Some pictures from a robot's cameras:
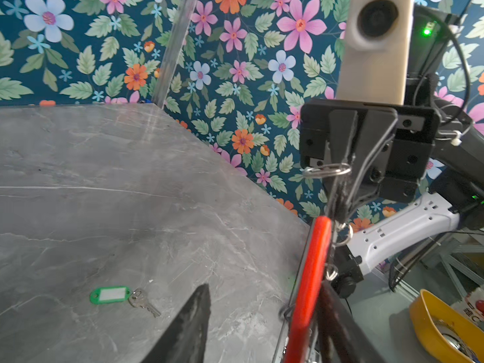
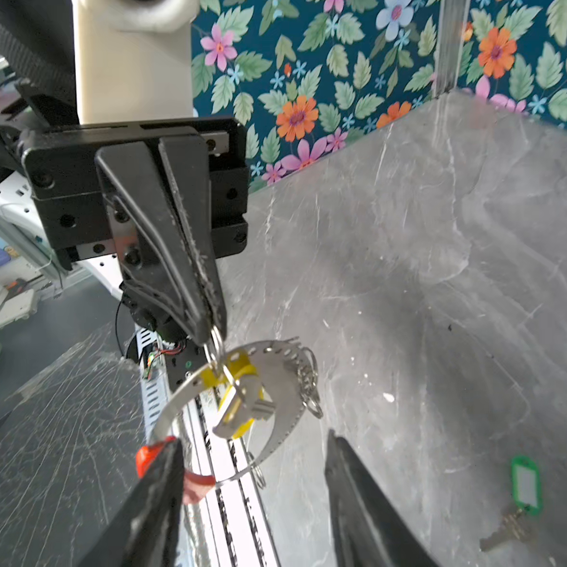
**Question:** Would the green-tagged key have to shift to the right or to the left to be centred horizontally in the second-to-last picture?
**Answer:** right

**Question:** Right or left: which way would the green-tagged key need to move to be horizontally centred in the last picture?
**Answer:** left

